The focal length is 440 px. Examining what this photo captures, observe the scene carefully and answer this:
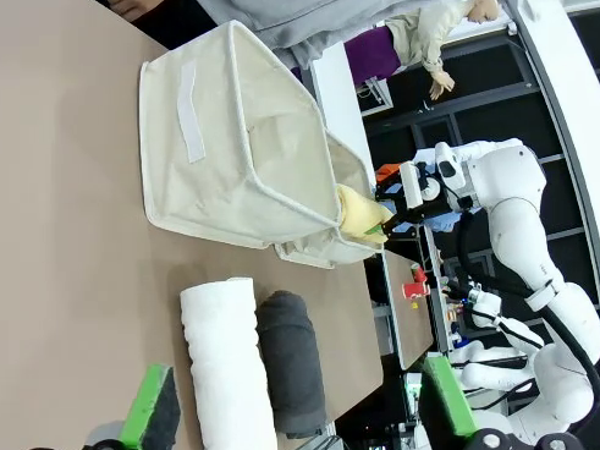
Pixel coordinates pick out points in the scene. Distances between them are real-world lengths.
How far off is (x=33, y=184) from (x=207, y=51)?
9.73 inches

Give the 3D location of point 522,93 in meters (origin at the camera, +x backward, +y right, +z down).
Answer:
(-4.125, 2.334, -1.404)

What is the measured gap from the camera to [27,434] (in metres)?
0.26

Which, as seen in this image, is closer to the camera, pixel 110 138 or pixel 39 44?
pixel 39 44

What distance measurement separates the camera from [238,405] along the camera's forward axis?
0.43 meters

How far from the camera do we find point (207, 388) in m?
0.43

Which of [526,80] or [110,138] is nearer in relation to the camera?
[110,138]

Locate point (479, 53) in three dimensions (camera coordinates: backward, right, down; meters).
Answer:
(-4.335, 1.960, -1.895)

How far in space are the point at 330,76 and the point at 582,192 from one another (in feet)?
11.46

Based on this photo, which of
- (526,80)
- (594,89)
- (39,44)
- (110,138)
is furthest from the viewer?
(526,80)

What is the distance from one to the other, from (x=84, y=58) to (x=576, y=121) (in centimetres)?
451.2

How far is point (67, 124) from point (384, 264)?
1927 millimetres

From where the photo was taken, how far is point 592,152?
3.63 meters

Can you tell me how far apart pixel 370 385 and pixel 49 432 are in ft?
2.97

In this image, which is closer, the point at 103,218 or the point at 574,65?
the point at 103,218

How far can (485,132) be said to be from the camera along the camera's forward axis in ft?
14.10

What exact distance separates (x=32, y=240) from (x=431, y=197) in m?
0.60

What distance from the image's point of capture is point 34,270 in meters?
0.32

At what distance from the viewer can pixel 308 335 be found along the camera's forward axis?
602 mm

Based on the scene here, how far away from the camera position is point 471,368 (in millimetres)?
1959

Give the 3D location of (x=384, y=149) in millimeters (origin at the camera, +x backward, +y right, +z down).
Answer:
(-4658, 904, -811)

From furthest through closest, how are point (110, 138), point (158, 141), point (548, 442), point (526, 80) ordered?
point (526, 80) → point (158, 141) → point (110, 138) → point (548, 442)

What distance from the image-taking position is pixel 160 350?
431mm
